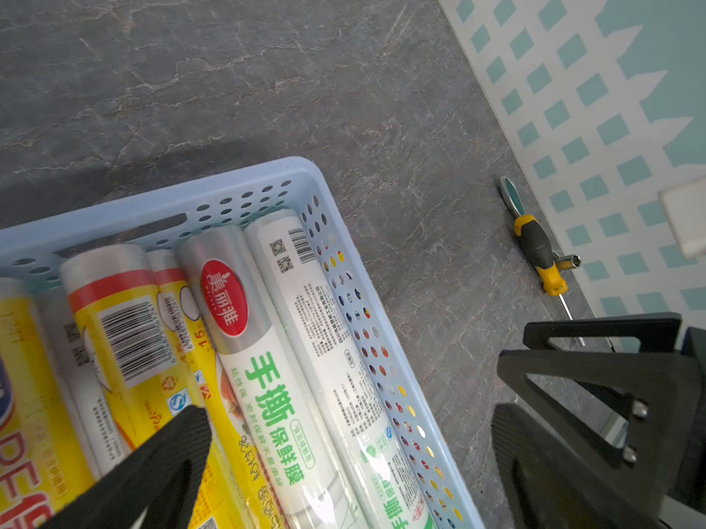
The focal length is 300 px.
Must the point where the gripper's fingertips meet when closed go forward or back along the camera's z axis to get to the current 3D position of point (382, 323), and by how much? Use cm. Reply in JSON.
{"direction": "forward", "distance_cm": 11.1}

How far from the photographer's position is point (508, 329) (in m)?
0.369

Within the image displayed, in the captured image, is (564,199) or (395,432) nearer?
(395,432)

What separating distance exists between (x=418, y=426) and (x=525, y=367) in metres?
0.084

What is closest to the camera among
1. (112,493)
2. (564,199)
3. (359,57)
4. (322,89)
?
(112,493)

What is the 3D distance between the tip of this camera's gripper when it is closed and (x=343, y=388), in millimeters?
130

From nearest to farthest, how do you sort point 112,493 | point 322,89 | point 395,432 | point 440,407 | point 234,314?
point 112,493 < point 234,314 < point 395,432 < point 440,407 < point 322,89

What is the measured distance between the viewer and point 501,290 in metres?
0.381

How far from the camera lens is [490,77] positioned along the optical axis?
526 mm

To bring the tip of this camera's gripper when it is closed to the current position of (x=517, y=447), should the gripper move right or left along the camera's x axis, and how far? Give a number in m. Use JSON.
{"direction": "right", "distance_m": 0.048}

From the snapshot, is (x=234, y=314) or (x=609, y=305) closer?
(x=234, y=314)

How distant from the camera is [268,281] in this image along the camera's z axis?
219 millimetres

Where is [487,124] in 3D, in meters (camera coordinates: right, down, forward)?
(0.208, -0.203, 0.461)

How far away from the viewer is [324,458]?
20.3cm

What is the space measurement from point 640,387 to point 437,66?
0.450 m

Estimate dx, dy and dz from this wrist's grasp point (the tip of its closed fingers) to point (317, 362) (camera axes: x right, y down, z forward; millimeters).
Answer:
(-23, 19, 121)

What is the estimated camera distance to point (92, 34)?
0.245 m

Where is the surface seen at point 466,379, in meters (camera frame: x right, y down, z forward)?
(0.122, 0.115, 0.325)

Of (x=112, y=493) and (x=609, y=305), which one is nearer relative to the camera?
(x=112, y=493)

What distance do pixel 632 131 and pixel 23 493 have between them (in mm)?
645

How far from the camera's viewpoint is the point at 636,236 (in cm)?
44.4

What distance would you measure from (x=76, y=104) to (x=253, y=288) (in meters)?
0.205

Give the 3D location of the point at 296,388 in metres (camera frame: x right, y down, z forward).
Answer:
(-0.039, 0.080, 0.206)

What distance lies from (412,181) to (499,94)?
1.015ft

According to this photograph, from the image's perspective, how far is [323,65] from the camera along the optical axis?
0.345 meters

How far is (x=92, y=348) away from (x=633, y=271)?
64.0 centimetres

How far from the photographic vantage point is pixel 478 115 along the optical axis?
45.5 cm
